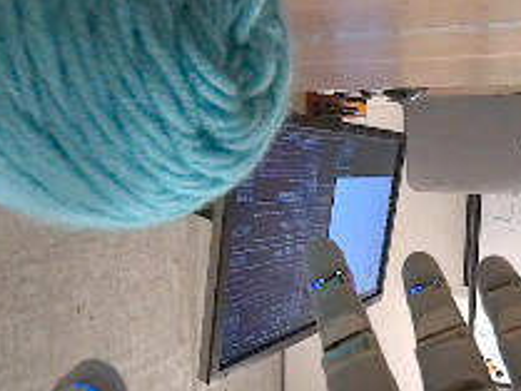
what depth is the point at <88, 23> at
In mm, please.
The depth is 140mm.
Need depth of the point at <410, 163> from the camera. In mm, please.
About 1759mm from the camera.
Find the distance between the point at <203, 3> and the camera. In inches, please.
5.9in.
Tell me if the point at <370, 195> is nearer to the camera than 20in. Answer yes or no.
No.
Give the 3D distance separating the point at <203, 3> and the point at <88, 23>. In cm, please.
Best guess: 2.9cm.
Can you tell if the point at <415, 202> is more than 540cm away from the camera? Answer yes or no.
No.
